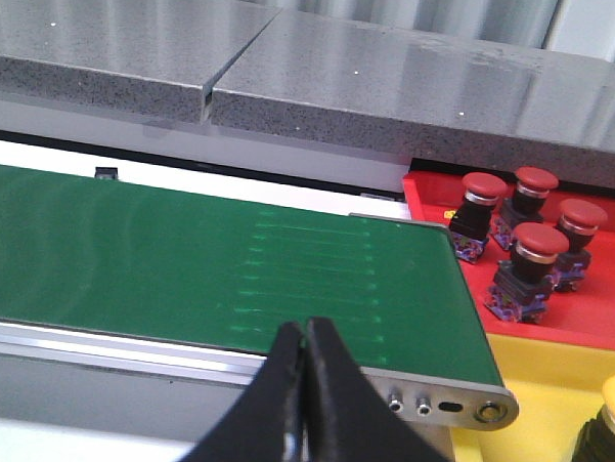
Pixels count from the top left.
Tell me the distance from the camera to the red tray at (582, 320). 41.4 cm.
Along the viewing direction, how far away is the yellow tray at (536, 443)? 30.6 cm.
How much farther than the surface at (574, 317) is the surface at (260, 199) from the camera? 10.5 cm.
